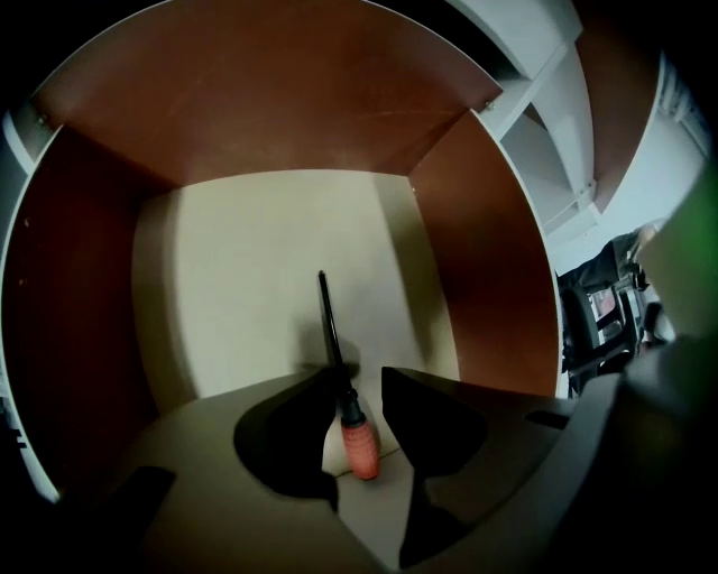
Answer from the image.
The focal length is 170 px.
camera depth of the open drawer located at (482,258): 102 millimeters
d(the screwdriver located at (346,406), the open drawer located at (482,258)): 140 millimeters
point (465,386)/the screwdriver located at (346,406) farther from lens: the screwdriver located at (346,406)
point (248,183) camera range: 113 millimeters
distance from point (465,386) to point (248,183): 190 millimeters
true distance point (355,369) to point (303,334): 45 millimeters
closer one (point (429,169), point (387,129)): point (387,129)
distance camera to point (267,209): 116 millimeters
